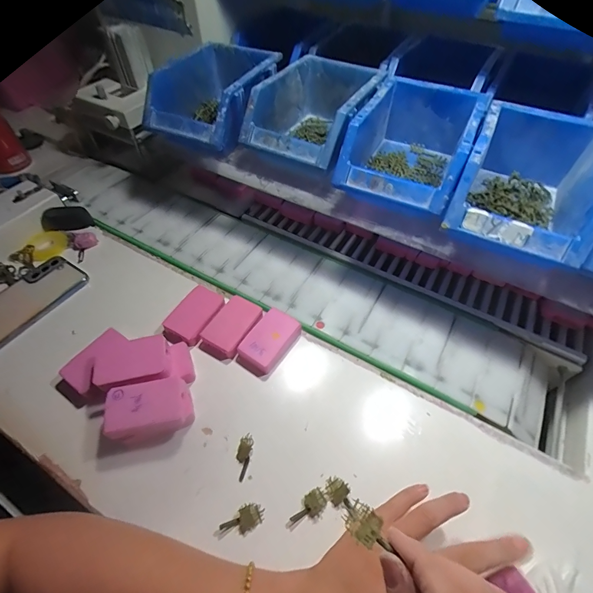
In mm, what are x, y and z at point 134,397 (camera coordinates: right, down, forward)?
(-157, 98, 330)

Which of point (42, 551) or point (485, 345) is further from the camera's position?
point (485, 345)

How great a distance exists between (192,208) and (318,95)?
262 mm

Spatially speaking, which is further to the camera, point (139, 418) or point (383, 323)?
point (383, 323)

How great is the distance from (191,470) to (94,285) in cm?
29.8

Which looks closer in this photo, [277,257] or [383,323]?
[383,323]

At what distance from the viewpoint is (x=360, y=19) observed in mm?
552

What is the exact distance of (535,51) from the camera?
45.9 centimetres

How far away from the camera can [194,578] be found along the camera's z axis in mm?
236

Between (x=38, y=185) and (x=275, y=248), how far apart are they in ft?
1.410

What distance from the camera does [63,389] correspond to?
1.240 ft

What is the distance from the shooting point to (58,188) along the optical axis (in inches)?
23.71

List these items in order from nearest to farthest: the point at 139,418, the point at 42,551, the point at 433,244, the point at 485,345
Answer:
the point at 42,551 < the point at 139,418 < the point at 433,244 < the point at 485,345

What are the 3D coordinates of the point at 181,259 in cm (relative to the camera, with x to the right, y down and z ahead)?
(-16.8, -5.4, 49.5)

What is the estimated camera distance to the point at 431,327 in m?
0.416

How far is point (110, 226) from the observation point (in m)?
0.538

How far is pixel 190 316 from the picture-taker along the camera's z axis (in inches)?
16.30

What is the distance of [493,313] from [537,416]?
129 mm

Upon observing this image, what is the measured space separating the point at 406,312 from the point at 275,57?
38.0 centimetres

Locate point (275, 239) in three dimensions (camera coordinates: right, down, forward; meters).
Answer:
(-0.031, -0.084, 0.507)

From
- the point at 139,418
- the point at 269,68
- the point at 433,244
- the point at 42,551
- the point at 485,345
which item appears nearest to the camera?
the point at 42,551

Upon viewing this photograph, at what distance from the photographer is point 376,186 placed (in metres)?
0.360

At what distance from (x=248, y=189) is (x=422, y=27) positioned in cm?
34.6
